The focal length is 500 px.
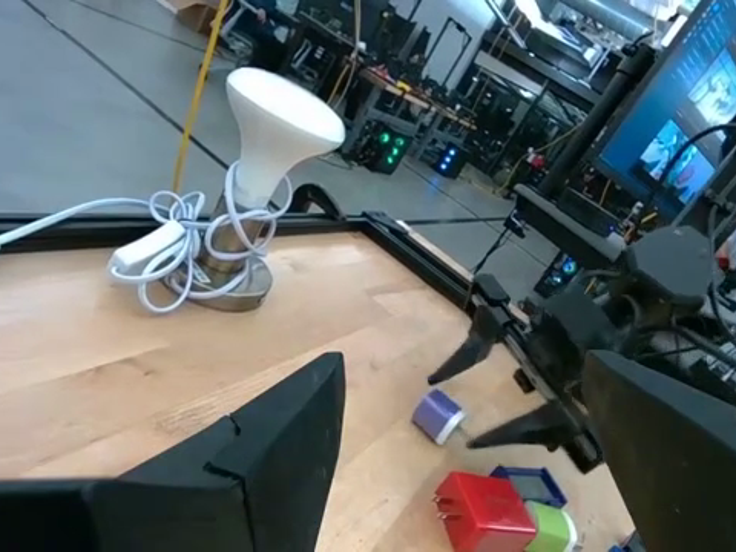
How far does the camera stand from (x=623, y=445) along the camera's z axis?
0.085 metres

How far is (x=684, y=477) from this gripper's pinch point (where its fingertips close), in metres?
0.048

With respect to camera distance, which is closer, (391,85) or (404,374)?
(404,374)

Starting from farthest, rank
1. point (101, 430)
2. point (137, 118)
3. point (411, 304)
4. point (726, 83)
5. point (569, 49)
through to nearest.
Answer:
point (569, 49), point (137, 118), point (726, 83), point (411, 304), point (101, 430)

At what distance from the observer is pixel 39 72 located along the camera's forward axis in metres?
2.869

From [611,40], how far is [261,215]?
5372mm

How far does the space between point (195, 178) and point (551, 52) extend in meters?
3.849

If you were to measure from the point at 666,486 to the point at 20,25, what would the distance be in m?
4.273

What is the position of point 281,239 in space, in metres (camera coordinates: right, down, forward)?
(-0.097, -0.041, 0.580)

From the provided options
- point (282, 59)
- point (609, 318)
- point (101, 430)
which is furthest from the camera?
point (282, 59)

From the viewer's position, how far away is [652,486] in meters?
0.076

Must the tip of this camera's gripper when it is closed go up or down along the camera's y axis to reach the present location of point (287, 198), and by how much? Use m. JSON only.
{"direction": "up", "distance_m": 0.085}

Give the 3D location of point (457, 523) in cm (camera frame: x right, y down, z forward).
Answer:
(5.8, 16.1, 31.6)

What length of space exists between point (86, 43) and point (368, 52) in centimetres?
217.8

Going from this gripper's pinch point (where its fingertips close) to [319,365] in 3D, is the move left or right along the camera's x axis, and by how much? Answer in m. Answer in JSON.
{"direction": "left", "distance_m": 0.030}

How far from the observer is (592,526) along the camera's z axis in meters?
0.403

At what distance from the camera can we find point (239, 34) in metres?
4.424

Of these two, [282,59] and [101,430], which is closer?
[101,430]

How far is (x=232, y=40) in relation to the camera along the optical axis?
4.462 meters

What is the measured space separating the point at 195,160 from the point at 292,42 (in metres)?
1.875

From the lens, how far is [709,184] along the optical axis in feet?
1.505

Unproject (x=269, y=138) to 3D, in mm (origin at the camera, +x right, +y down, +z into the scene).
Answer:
(-70, -98, 365)

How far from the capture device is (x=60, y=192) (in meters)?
2.022

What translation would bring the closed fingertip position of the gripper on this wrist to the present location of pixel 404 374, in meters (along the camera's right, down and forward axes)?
(0.013, 0.072, 0.354)

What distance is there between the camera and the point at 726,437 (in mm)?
61

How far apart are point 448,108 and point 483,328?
498.2 centimetres

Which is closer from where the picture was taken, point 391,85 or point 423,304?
point 423,304
